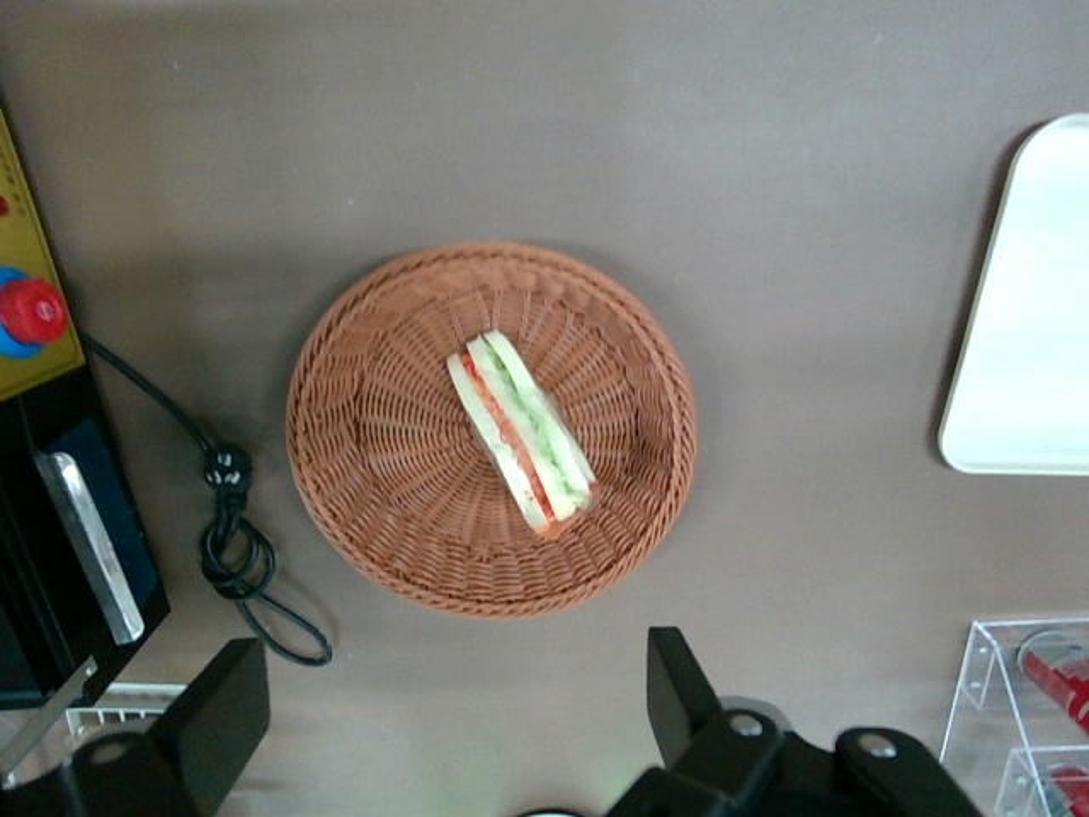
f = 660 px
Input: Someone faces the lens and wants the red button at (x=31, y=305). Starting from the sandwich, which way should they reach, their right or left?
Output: right
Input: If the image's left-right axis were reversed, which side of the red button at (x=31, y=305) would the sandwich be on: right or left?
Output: left
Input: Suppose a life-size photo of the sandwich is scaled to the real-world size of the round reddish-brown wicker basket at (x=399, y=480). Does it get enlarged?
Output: yes
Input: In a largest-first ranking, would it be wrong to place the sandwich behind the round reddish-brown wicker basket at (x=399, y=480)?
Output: no
